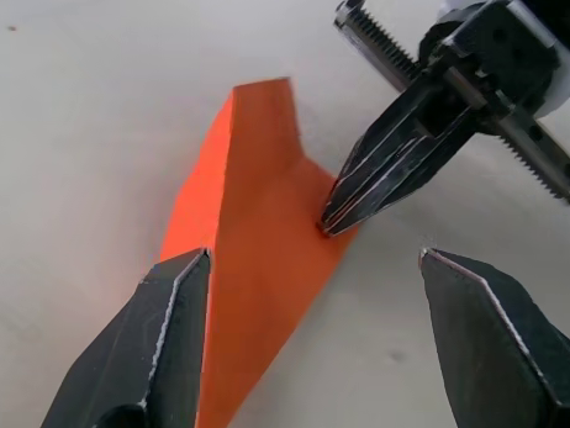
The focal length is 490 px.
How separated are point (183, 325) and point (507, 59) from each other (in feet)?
0.503

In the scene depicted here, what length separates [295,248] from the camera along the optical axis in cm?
17.9

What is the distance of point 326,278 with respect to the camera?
0.185 metres

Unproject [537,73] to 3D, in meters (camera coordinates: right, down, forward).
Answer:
(0.089, -0.050, 0.173)

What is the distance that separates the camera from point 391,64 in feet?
0.644

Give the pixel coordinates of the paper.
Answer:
[253, 259]

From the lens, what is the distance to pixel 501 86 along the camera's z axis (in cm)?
17.2

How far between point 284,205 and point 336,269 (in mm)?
33

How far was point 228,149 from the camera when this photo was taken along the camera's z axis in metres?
0.155

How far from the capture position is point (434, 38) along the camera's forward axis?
0.199 meters

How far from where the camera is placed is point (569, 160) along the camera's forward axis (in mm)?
180

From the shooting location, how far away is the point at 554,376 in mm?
60

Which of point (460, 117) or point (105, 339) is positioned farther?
point (460, 117)

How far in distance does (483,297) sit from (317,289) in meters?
0.108

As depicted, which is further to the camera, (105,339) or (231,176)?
(231,176)

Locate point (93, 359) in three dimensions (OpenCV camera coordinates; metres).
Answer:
(-0.025, 0.019, 0.063)

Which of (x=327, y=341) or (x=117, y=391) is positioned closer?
(x=117, y=391)

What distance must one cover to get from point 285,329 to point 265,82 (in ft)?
0.297
